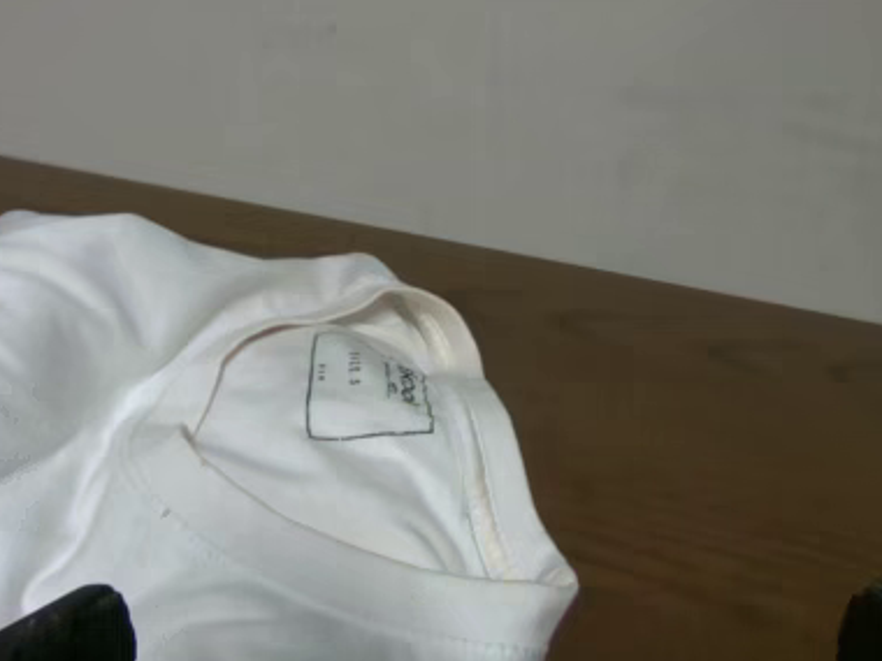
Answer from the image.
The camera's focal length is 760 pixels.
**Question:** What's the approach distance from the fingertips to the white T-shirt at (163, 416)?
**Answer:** Roughly 13.1 centimetres ahead of the tips.

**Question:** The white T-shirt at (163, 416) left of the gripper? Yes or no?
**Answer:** Yes

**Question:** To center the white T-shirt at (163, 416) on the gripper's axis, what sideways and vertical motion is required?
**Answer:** Move 10.1 centimetres left and 4.8 centimetres down.

